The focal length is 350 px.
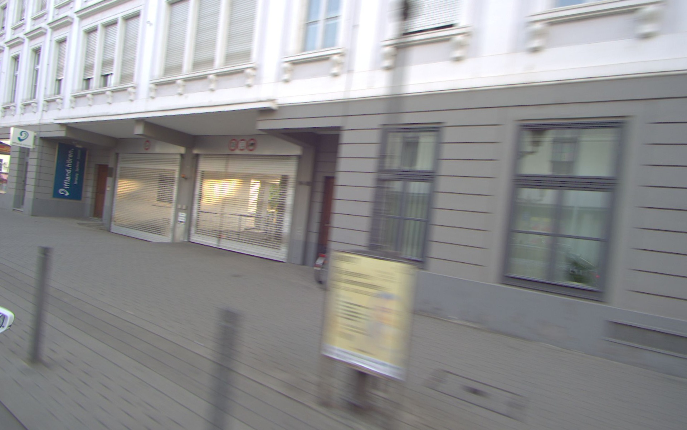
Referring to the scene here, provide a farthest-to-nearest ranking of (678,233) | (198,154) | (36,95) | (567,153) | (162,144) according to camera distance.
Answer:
(36,95) > (162,144) > (198,154) > (567,153) > (678,233)

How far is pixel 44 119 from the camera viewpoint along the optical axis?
15.1 metres

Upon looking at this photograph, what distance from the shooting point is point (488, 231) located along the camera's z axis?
5.75m

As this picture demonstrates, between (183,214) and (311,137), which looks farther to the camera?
(183,214)

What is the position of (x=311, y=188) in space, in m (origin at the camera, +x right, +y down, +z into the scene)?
(-0.96, -0.99, 10.02)

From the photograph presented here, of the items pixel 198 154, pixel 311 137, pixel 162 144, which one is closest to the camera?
pixel 311 137

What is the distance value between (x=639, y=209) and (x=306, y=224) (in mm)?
7264

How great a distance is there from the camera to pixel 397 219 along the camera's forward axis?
22.0 feet

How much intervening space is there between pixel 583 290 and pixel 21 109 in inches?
873

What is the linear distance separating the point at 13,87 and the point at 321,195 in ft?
61.3

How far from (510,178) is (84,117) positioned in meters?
14.8

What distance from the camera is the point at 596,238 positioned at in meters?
5.04

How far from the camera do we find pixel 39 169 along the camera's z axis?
1529 centimetres

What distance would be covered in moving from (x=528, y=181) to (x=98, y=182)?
60.8ft

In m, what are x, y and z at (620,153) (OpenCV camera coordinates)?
(3.86, -0.96, 4.94)

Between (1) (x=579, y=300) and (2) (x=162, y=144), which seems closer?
(1) (x=579, y=300)

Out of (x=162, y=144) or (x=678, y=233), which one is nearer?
(x=678, y=233)

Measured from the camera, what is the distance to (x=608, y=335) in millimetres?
4857

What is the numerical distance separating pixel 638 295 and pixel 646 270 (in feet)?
1.10

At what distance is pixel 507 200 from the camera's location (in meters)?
5.65

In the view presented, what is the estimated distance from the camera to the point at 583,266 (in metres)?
5.31

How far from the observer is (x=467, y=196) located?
19.5 feet

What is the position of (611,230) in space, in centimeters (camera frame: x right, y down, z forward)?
(374, 8, 496)
